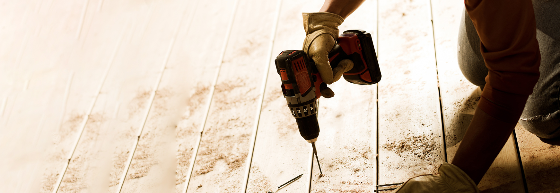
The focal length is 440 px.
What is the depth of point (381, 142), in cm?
95.2
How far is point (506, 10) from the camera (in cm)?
64.9
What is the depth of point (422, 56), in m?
1.139
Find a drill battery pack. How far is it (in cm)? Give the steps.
Pixel: (358, 56)
Edges: (344, 32), (371, 83)
Apparent size = sqrt((371 - 344)^2 + (83 - 32)^2) = 58 px
Physical size: about 12.3 cm
Distance = focal length * physical size / apparent size = 440 * 12.3 / 58 = 93.3 cm
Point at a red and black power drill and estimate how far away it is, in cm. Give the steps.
Pixel: (311, 80)
Edges: (289, 107), (371, 37)
Apparent size = sqrt((371 - 289)^2 + (107 - 37)^2) = 108 px
Physical size: about 20.2 cm
Distance = focal length * physical size / apparent size = 440 * 20.2 / 108 = 82.3 cm
